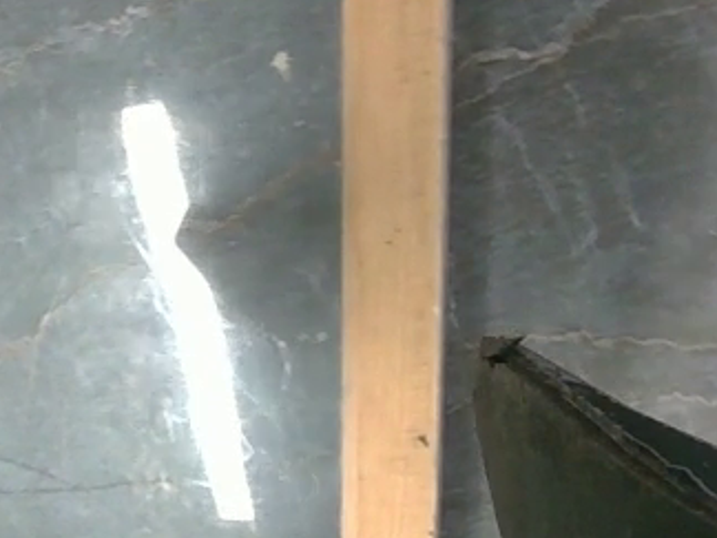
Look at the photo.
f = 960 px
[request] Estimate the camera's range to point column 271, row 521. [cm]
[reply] 21.5
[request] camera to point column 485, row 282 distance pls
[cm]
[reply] 19.8
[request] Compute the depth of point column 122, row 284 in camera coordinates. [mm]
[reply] 207
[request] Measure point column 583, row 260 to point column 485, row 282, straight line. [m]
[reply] 0.019
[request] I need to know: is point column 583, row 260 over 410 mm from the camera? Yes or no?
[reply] no
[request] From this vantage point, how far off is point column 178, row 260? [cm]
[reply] 20.4
